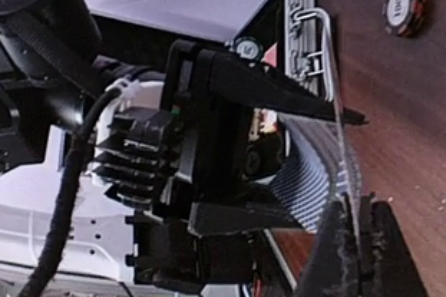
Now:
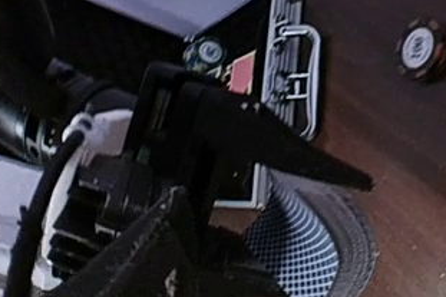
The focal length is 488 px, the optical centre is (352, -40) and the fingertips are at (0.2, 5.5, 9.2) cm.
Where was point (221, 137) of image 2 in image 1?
[232, 90]
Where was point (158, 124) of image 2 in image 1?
[184, 87]
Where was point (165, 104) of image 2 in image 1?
[188, 71]
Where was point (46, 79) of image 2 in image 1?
[97, 69]
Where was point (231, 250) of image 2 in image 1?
[259, 195]
